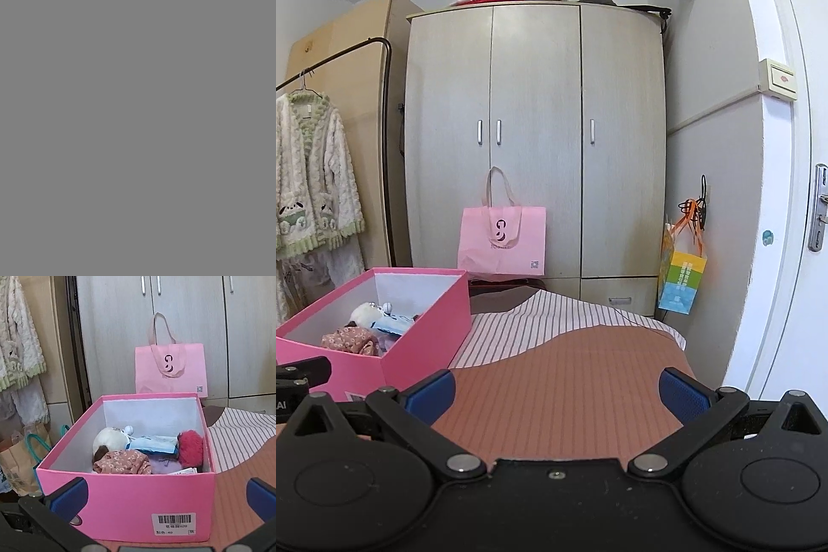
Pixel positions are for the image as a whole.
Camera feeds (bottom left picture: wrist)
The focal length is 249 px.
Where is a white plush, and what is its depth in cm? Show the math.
Position in the image: (108, 439)
Edges: (91, 449), (125, 433)
Apparent size = √((125 - 91)² + (449 - 433)²) = 38 px
Actual size ≈ 6.9 cm
Distance = focal length · actual size / apparent size = 249 · 6.9 / 38 = 45.2 cm
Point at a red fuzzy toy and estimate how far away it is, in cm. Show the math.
Position in the image: (191, 446)
Edges: (190, 429), (191, 467)
Apparent size = √((191 - 190)² + (467 - 429)²) = 38 px
Actual size ≈ 5.9 cm
Distance = focal length · actual size / apparent size = 249 · 5.9 / 38 = 38.7 cm
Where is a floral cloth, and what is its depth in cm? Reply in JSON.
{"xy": [122, 465], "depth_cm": 31.9}
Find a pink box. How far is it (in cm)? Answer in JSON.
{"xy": [129, 499], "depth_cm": 26.1}
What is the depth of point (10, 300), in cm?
92.5
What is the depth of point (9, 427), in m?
1.34
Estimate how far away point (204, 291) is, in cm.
106.7
